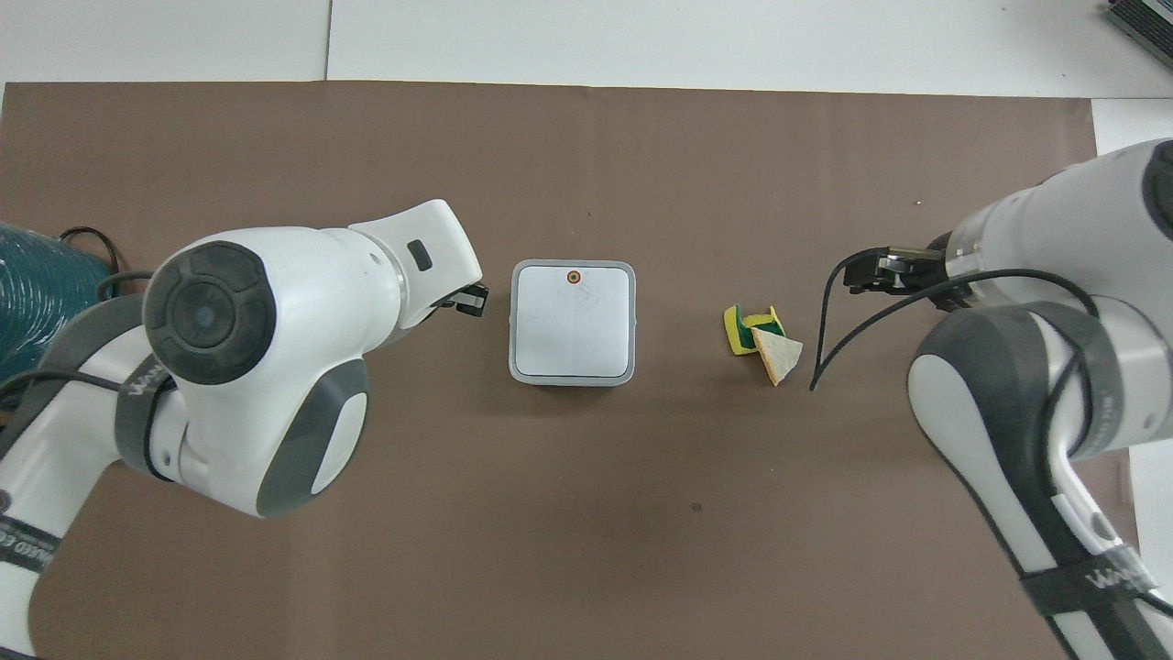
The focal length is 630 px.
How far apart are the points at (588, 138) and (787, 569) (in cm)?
66.4
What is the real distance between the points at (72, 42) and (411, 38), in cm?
50.9
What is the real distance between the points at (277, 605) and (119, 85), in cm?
78.5
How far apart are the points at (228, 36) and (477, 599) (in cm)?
89.2
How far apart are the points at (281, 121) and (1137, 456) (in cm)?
129.3
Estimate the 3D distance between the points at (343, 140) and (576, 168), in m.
0.345
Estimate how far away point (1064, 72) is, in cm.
94.0
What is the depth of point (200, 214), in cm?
89.4
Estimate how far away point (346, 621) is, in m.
0.821
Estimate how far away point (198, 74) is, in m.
0.935
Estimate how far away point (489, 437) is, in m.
0.858
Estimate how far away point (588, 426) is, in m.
0.861
